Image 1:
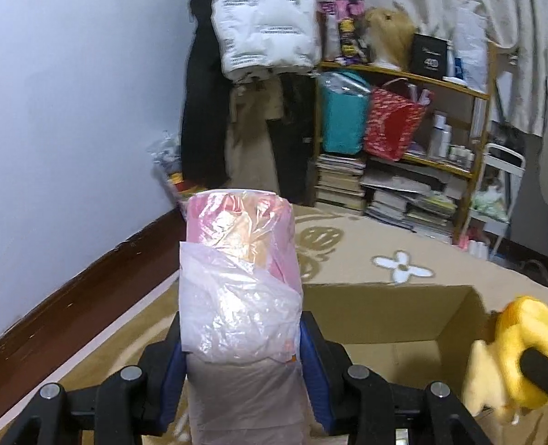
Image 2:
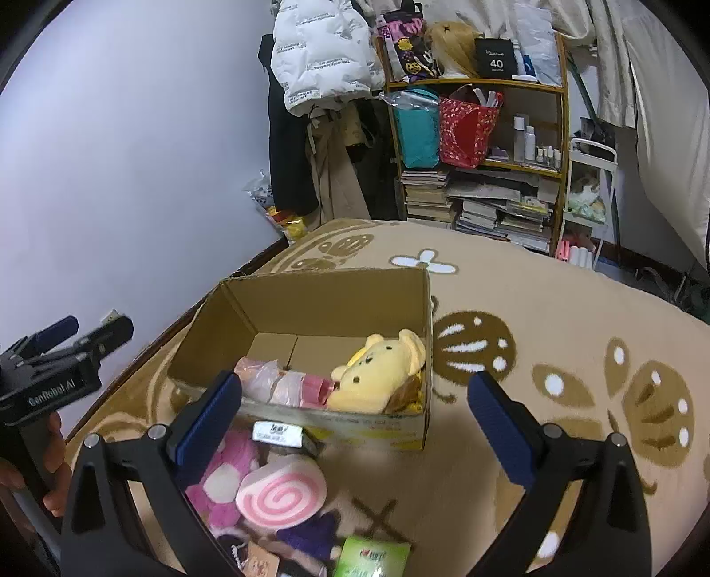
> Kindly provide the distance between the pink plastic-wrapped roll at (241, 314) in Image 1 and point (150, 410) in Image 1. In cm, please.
4.6
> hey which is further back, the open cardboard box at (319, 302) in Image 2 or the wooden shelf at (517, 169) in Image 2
wooden shelf
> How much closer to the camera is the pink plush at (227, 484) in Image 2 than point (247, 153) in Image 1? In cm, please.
94.0
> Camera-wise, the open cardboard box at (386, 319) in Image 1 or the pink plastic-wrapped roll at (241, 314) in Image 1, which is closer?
pink plastic-wrapped roll
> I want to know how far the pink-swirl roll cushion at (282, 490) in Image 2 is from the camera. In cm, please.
17.5
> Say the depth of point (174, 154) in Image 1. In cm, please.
106.4
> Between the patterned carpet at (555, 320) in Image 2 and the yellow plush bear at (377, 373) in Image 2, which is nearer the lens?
yellow plush bear
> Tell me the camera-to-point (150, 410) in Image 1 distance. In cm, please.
5.6
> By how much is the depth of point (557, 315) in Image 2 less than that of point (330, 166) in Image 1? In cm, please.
83.3
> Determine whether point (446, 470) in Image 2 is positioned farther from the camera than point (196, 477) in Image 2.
yep
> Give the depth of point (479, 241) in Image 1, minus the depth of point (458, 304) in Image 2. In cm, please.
71.3
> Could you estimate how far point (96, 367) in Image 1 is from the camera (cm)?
28.6
